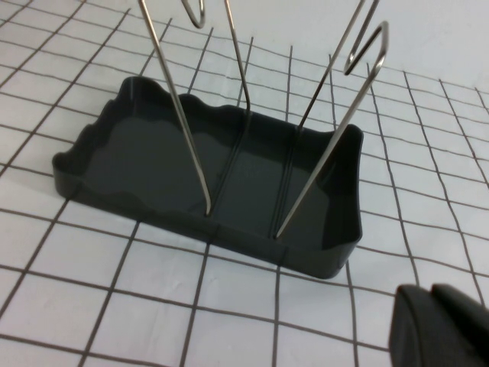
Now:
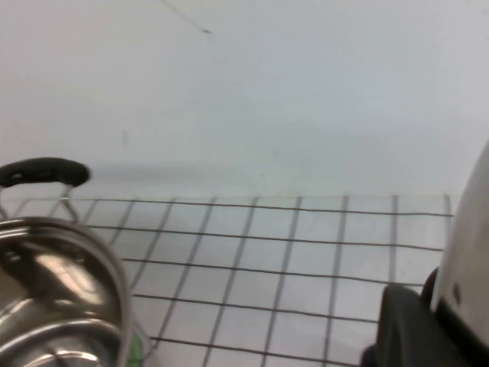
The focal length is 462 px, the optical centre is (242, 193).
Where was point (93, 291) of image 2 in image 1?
out of view
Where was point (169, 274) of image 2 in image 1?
out of view
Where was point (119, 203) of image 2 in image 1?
out of view
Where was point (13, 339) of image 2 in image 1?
out of view
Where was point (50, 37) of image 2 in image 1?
out of view
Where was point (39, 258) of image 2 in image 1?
out of view
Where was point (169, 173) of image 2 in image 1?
out of view
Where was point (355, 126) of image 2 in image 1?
out of view
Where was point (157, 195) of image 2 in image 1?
out of view
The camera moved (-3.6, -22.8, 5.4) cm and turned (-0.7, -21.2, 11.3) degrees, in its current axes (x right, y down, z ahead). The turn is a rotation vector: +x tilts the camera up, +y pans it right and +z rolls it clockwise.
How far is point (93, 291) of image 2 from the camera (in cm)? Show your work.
In image 1: out of view, so can't triangulate
Depth by eye: about 35.3 cm
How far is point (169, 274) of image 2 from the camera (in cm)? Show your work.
In image 1: out of view, so can't triangulate
Depth by eye: about 47.5 cm
